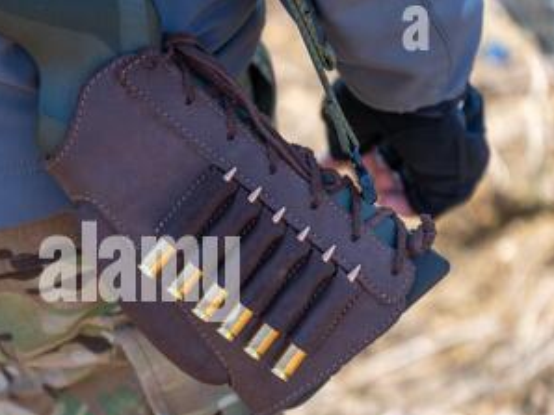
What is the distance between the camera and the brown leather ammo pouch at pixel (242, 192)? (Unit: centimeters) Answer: About 115.6 cm.
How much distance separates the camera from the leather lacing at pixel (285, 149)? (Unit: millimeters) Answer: Maybe 1167 mm.
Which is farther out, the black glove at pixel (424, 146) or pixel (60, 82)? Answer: Looks like the black glove at pixel (424, 146).
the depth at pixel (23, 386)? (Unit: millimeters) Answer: I'd estimate 1297 mm.
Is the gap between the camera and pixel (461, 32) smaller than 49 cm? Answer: no
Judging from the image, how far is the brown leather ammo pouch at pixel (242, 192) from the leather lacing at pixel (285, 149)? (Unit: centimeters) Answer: About 3.6 cm.
